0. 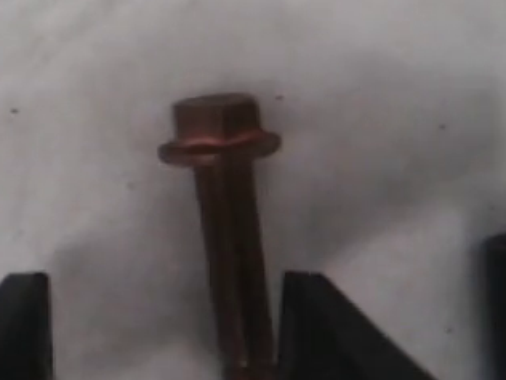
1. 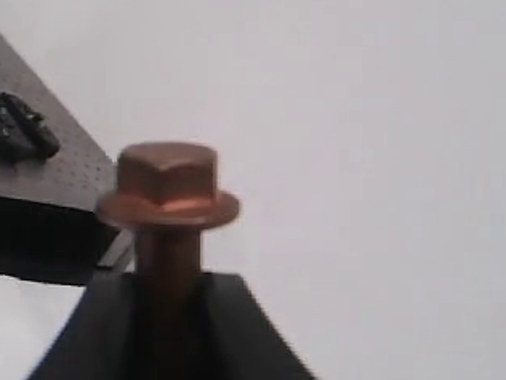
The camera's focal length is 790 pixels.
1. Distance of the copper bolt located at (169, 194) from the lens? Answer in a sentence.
The camera is separated from the copper bolt located at (169, 194) by 10.9cm.
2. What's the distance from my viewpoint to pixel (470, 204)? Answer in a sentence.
Measured from the camera, pixel (470, 204) is 83.0cm away.
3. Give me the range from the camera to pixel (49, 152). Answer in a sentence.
The distance between the lens and pixel (49, 152) is 85.7cm.
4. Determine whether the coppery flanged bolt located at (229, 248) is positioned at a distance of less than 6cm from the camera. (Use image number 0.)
No
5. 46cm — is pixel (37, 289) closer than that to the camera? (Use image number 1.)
No
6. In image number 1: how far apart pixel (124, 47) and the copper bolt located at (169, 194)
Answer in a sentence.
Between pixel (124, 47) and the copper bolt located at (169, 194), the distance is 98.2cm.
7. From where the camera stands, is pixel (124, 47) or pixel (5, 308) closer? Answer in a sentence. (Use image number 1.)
Of pixel (124, 47) and pixel (5, 308), the lower depth value goes to pixel (5, 308).
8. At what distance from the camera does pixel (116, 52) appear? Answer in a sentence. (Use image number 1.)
The depth of pixel (116, 52) is 106.5cm.
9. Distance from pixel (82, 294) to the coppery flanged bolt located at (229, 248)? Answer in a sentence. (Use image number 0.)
The vector from the coppery flanged bolt located at (229, 248) to pixel (82, 294) has a length of 2.8cm.
